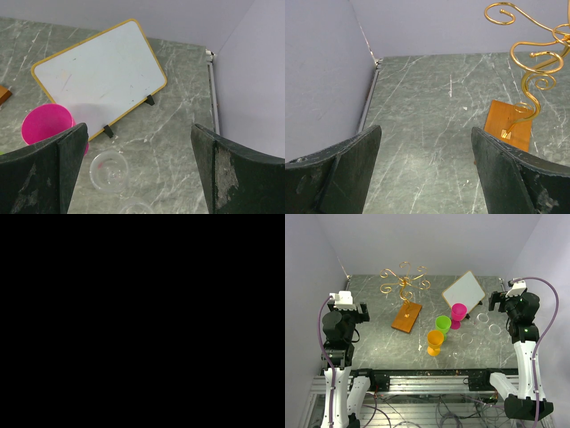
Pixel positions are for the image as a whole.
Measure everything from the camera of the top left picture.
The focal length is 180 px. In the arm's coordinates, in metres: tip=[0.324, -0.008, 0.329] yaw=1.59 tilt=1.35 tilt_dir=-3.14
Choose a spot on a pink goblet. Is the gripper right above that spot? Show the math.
Pink goblet: at (46, 125)
Where the gripper would land: (131, 170)
Error right in the image ≈ -0.176 m
Error up in the image ≈ 0.066 m
Image right, in the arm's axes = (cos(yaw), sin(yaw)) = (cos(1.59), sin(1.59)) = (-0.019, 1.000)
Image up, in the arm's axes = (-sin(yaw), cos(yaw)) = (-1.000, -0.019)
Move = error right × image right + error up × image up = -0.176 × (-0.019, 1.000) + 0.066 × (-1.000, -0.019) = (-0.063, -0.177) m
Target = tip + move = (0.324, -0.008) + (-0.063, -0.177) = (0.261, -0.185) m
Length of the move = √((-0.063)² + (-0.177)²) = 0.188 m
Lined up (within 0.02 m)? 0.188 ≥ 0.02, so no
